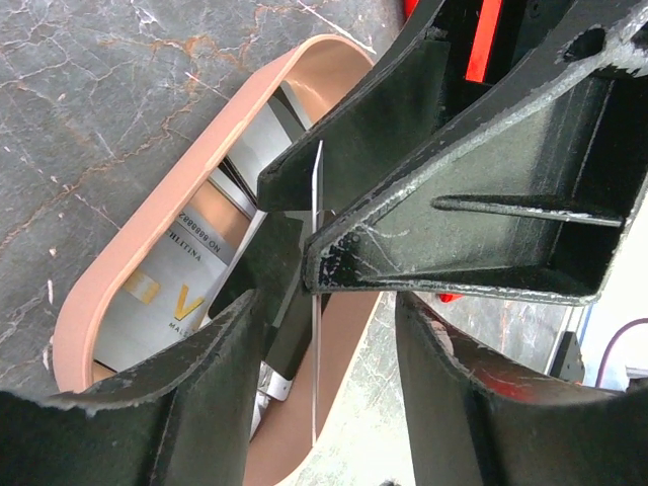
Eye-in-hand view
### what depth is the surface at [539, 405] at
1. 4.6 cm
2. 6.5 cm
1

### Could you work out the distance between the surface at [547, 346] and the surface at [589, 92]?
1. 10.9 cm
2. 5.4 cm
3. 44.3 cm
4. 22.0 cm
3

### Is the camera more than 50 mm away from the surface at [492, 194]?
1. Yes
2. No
1

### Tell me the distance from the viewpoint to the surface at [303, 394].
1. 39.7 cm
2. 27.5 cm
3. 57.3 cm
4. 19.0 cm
4

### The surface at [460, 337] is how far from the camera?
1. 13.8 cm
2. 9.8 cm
2

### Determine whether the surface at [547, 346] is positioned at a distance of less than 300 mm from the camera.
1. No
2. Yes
1

